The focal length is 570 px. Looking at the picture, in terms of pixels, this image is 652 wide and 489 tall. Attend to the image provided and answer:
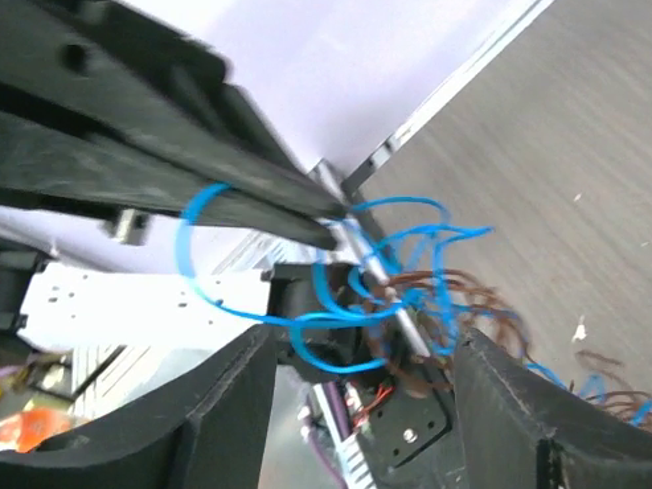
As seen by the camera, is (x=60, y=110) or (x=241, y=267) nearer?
(x=60, y=110)

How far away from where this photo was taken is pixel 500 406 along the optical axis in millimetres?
94

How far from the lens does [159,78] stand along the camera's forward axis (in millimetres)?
188

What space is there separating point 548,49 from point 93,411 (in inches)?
31.50

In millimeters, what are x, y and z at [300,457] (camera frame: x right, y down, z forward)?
(-24, 210, 558)

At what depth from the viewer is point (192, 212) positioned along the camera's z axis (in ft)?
0.522

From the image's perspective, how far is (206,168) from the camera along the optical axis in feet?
0.521

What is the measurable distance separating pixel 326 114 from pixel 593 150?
1.113 feet

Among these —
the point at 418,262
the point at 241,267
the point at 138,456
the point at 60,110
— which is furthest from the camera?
the point at 241,267

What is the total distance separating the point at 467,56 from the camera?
0.718m

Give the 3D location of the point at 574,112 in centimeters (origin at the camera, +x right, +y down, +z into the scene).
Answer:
(22.9, -12.1, 51.2)

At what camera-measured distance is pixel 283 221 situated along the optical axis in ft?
0.529

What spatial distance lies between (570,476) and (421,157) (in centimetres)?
58.8

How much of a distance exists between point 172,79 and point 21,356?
1.193 ft

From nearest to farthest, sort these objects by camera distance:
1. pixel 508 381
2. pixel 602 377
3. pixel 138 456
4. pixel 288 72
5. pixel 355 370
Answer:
1. pixel 138 456
2. pixel 508 381
3. pixel 602 377
4. pixel 355 370
5. pixel 288 72

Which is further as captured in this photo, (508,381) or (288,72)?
(288,72)

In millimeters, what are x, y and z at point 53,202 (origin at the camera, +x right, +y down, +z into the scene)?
(-86, -13, 188)

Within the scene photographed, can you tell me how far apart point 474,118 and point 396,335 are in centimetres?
24.8

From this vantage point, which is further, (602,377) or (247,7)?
(247,7)

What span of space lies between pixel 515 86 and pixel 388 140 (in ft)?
0.576

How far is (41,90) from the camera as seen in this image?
0.498 feet

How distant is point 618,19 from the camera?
523 millimetres

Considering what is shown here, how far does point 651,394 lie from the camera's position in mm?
364
